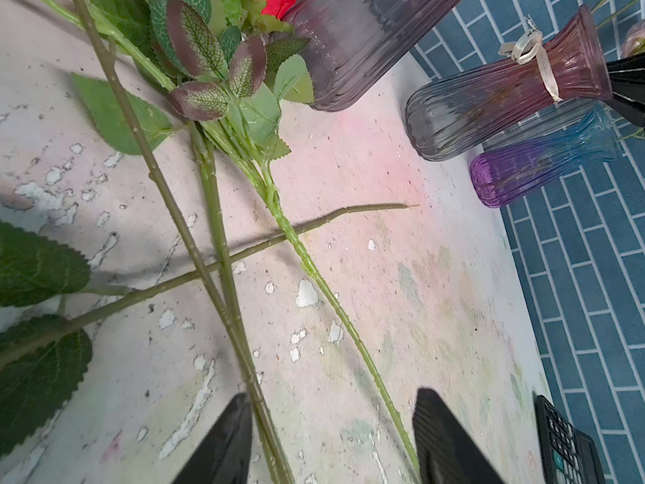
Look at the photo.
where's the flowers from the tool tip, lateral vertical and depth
Left 65 millimetres, up 82 millimetres and forward 125 millimetres.
